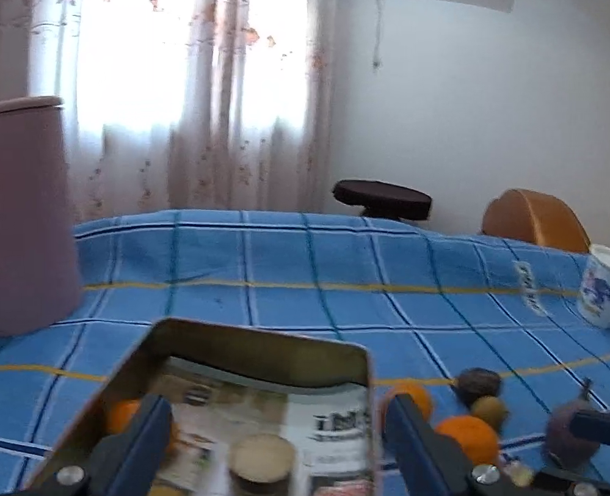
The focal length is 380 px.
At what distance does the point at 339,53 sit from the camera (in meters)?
2.457

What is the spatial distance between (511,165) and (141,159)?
226.8cm

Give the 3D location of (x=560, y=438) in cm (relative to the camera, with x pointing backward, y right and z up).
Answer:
(-18.6, 17.9, -12.0)

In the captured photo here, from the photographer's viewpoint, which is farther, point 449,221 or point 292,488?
point 449,221

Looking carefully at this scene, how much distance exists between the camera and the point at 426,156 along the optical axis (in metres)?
2.467

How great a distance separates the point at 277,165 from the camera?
2.123 metres

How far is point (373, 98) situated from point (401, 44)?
0.468 meters

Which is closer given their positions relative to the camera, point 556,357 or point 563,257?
point 556,357

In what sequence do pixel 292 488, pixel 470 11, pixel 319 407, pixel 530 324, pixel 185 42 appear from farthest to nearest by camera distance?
pixel 470 11, pixel 185 42, pixel 530 324, pixel 319 407, pixel 292 488

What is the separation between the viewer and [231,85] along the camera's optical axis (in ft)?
4.885

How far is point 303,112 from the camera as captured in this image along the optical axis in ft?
7.203

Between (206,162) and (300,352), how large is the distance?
4.207 ft

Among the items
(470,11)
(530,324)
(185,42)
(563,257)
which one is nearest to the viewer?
(530,324)

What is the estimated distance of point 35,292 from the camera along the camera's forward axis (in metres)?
0.278

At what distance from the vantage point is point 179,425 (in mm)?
206

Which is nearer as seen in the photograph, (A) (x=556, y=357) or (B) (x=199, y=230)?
(A) (x=556, y=357)

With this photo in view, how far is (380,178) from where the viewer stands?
8.551ft

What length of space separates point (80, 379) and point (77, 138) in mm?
908

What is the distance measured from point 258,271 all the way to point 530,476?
13.03 inches

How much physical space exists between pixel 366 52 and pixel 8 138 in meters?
2.637

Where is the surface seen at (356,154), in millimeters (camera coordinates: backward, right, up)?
(-2626, 371, 676)

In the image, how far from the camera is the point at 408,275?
441mm

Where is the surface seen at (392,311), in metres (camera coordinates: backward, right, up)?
(-0.385, 0.094, -0.065)
